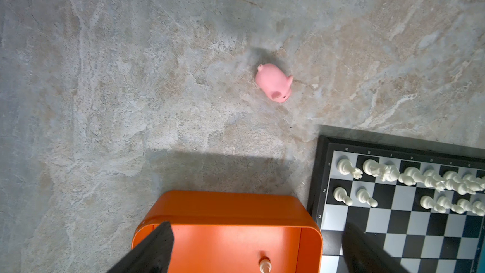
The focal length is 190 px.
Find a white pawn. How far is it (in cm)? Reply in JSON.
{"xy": [364, 197], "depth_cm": 23.4}
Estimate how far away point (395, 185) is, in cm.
24.9
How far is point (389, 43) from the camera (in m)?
0.25
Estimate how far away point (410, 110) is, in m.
0.26
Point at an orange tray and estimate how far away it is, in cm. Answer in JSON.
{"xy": [211, 235], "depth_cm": 23.3}
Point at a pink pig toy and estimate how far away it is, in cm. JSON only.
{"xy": [272, 81], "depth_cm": 20.4}
